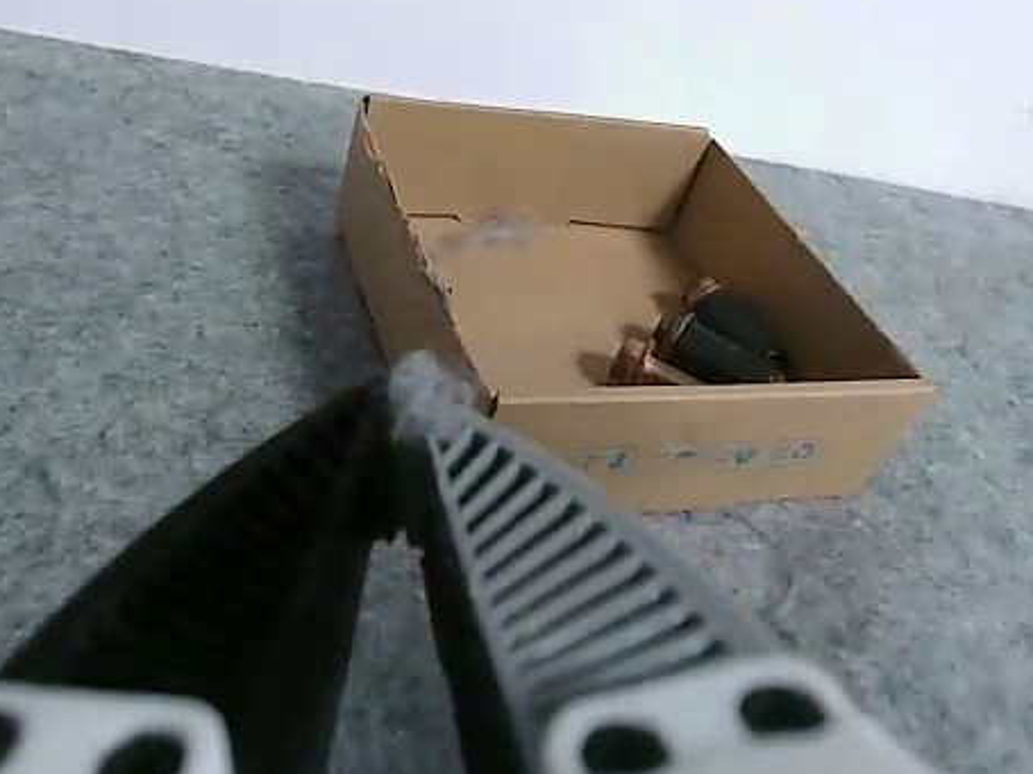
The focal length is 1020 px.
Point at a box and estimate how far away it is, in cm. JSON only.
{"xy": [507, 275], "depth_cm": 38.0}
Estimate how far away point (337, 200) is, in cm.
38.1
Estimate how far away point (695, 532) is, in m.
0.30
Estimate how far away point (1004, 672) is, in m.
0.28
